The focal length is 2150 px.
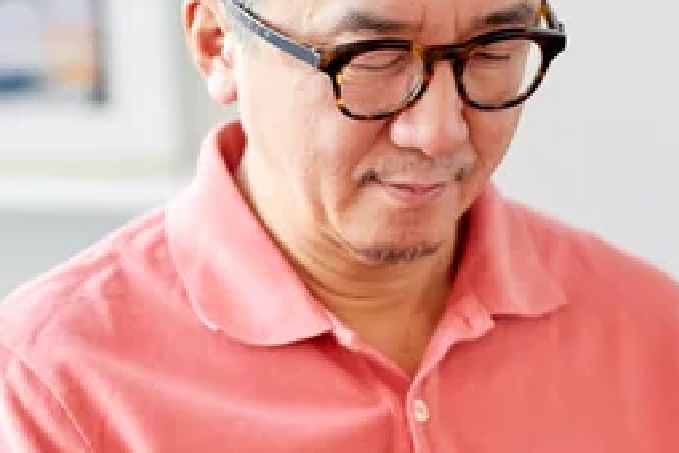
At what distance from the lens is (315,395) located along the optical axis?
152 centimetres

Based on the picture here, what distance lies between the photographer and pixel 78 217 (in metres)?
2.90

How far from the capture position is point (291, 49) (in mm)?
1409

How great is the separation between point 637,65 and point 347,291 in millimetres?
1346

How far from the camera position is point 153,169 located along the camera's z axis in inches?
106

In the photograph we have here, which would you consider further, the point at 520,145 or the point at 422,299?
the point at 520,145

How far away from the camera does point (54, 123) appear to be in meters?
2.71

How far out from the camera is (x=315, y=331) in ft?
5.01

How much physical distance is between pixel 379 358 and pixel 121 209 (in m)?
1.29

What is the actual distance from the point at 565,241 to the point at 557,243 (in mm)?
11

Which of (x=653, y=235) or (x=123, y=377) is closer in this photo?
(x=123, y=377)

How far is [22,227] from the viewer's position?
2897mm

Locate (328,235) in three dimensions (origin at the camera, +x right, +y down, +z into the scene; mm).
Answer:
(-8, 7, 1533)

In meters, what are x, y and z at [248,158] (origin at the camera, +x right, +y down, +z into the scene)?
(-0.07, -0.05, 1.61)

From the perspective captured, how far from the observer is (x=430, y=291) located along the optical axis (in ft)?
5.32

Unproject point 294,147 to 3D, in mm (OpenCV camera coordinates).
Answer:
(-31, -53, 1453)

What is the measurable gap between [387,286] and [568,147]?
1.31m

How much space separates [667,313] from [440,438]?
250 mm

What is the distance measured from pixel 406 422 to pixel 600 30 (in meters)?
1.40

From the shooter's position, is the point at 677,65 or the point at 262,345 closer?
the point at 262,345

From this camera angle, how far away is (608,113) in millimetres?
2852
